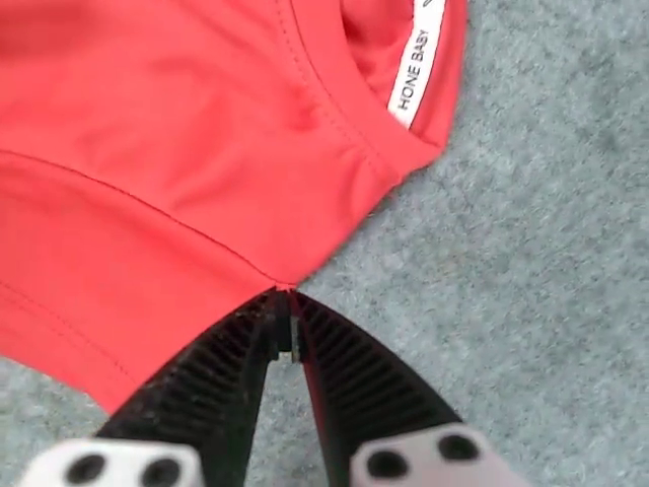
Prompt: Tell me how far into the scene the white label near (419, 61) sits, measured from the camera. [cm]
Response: 16.0 cm

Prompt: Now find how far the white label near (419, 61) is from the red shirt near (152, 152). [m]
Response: 0.100 m

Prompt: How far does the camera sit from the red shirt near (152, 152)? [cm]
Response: 16.7 cm

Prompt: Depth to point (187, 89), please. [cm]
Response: 16.4 cm

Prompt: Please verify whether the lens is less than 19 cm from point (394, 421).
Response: yes

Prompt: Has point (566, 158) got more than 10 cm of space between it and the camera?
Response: yes

